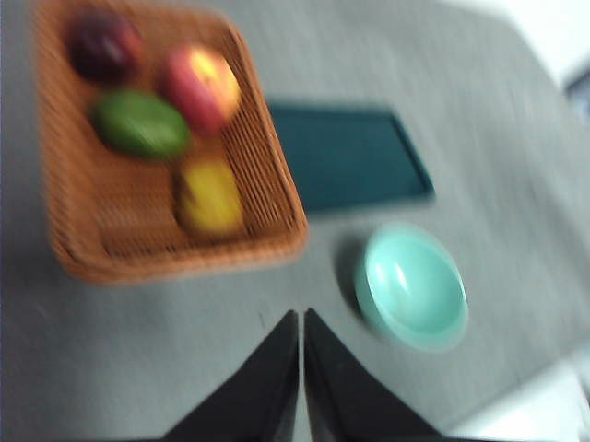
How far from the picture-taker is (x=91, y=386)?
0.302m

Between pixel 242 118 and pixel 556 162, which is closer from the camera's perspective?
pixel 242 118

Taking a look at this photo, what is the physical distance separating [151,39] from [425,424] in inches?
17.74

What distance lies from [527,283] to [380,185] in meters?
0.254

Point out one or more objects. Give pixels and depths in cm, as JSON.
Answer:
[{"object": "green fruit", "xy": [141, 124], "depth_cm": 35.9}]

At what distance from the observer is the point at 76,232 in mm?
295

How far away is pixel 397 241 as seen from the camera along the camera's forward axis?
458mm

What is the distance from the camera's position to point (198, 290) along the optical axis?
36.9 cm

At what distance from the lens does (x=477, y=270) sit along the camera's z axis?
0.549 meters

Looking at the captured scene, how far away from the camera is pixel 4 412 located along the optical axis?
27.3 centimetres

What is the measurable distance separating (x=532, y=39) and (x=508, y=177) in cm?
59.4

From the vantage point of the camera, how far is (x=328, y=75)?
0.608 m

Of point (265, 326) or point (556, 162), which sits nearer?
point (265, 326)

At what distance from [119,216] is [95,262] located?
81 millimetres

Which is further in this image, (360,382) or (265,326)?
(265,326)

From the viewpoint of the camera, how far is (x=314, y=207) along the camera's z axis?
0.468 m

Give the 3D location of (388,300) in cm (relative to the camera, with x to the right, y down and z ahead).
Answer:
(9.4, 8.6, 45.6)

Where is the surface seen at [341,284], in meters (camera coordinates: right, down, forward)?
(0.042, 0.066, 0.443)
